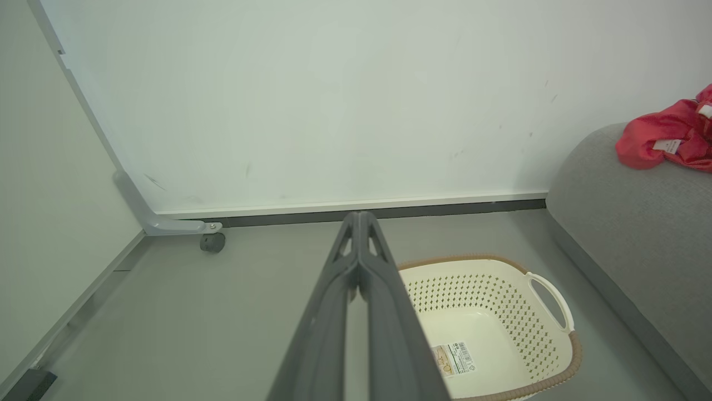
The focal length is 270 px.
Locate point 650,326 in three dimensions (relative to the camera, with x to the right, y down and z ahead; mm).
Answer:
(514, 201, 441)

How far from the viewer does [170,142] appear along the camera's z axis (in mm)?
663

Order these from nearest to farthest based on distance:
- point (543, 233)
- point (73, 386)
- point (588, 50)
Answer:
1. point (73, 386)
2. point (588, 50)
3. point (543, 233)

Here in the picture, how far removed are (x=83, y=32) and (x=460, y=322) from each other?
997 millimetres

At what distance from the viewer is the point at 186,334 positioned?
1.826 ft

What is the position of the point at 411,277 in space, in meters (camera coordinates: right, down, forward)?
(0.105, 0.125, 0.520)

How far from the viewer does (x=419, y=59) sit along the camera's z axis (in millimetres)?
586

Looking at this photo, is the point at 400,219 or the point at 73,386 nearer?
the point at 73,386

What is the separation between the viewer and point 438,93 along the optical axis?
63.0cm

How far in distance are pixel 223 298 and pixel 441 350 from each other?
19.52 inches

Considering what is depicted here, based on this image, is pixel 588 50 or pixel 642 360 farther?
pixel 588 50

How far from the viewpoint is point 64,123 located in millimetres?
506

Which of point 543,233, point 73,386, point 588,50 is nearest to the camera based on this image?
point 73,386

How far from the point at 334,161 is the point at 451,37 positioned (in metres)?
0.387

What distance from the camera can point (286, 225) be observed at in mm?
816

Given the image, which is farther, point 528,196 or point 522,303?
point 528,196

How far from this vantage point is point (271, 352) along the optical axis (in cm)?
52.3

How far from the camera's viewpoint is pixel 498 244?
734 millimetres

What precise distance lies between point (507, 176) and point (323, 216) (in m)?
0.545

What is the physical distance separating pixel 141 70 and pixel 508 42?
0.804 metres

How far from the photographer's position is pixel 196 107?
24.36 inches

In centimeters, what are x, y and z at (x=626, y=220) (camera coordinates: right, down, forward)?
(49.4, 1.5, 47.4)

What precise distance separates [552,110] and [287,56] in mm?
652
